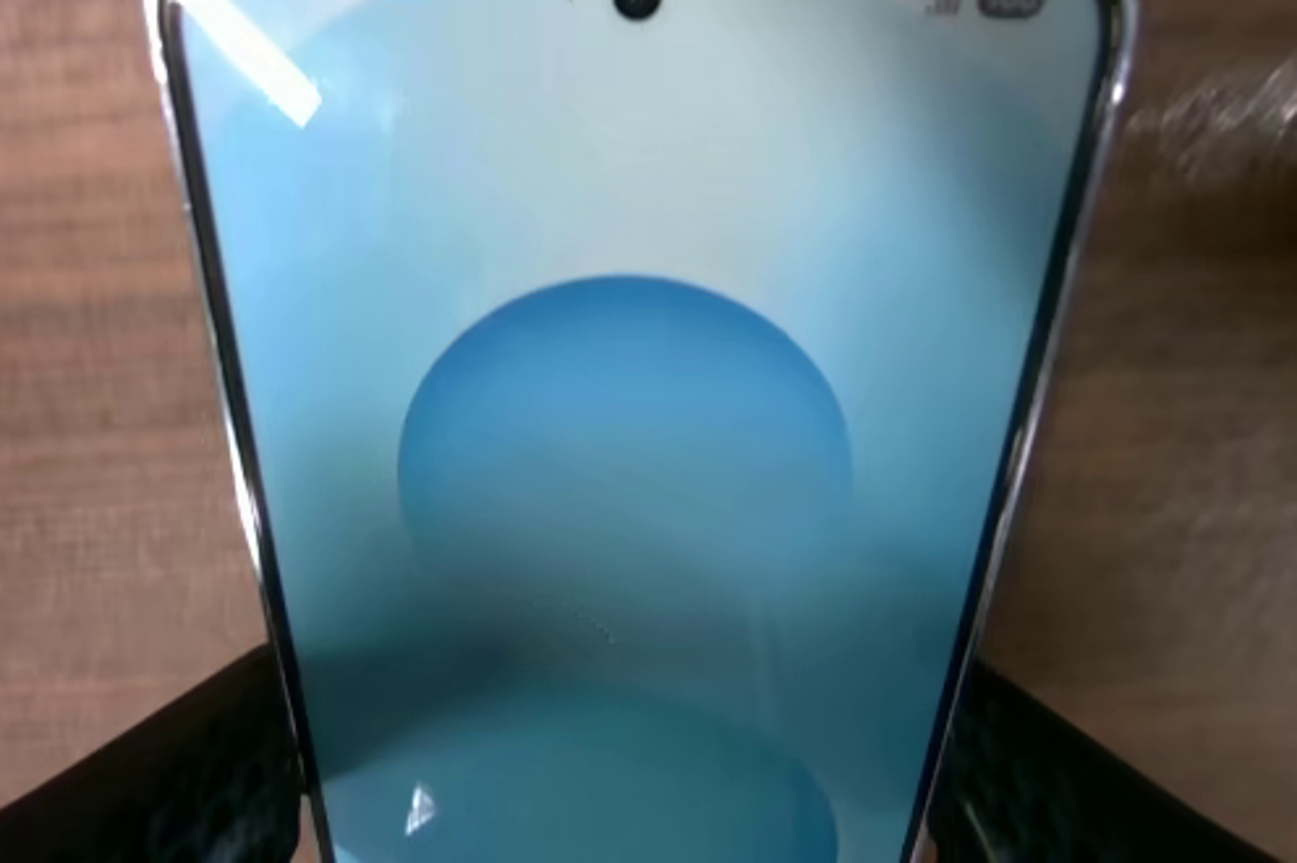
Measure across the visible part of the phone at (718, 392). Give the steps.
Physical span ~ 7.0 cm
Edges: (223, 392), (1039, 392)
Span in the image = 1039 - 223 = 816 px
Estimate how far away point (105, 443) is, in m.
0.08
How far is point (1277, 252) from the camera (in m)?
0.07
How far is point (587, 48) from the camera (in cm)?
6.1
